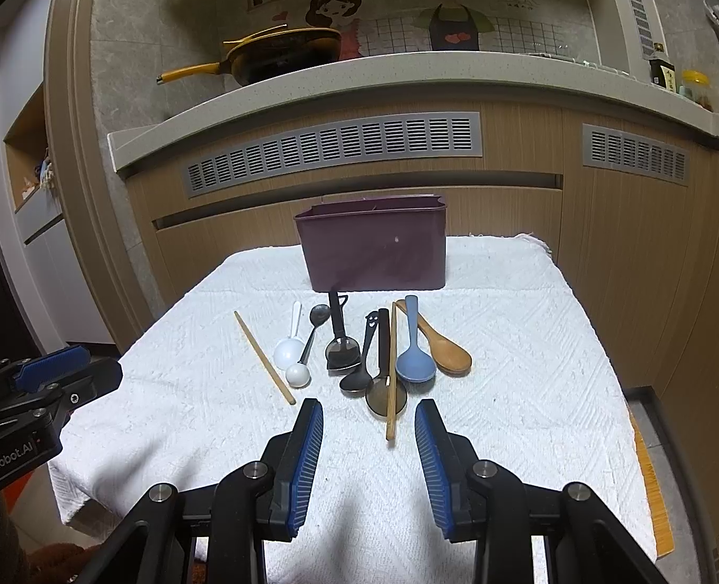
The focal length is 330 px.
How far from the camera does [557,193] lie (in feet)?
1.61

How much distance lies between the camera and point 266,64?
0.63 metres

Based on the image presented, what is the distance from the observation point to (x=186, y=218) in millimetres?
663

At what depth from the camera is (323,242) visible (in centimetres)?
40.3

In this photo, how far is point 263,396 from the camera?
273mm

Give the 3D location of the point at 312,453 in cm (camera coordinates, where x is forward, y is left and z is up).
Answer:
(9.5, 1.5, -5.2)

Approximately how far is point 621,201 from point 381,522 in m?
0.66

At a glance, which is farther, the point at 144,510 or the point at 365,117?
the point at 365,117

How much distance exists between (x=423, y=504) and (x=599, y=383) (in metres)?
0.18

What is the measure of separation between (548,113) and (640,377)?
2.349 feet

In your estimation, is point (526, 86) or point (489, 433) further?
point (526, 86)

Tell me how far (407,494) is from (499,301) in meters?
0.26

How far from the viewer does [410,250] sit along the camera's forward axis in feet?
1.26

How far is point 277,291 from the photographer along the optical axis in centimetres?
46.4

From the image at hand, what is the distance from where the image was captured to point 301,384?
277mm

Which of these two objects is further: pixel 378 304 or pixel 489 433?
pixel 378 304

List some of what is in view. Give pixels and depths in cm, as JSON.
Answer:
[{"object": "white-towelled worktop", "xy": [501, 415], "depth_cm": 21.6}]

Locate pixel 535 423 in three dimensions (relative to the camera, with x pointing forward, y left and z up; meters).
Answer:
(0.202, -0.131, -0.095)
